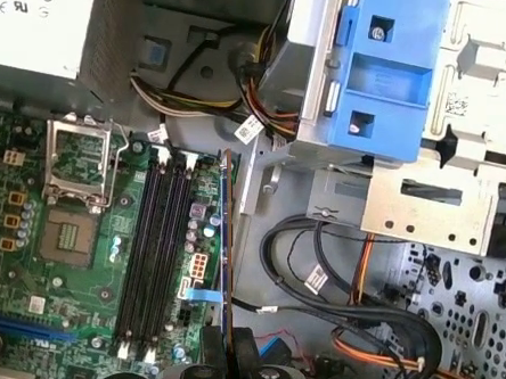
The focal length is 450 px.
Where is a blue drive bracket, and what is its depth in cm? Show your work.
Location: (389, 34)
Edges: (334, 52), (434, 73)
Apparent size = √((434 - 334)² + (73 - 52)²) = 102 px
True size ≈ 4.4 cm
Distance from the camera = focal length × true size / apparent size = 450 × 4.4 / 102 = 19.4 cm
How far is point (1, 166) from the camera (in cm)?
35.0
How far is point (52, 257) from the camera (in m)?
0.351
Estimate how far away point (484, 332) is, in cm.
25.7
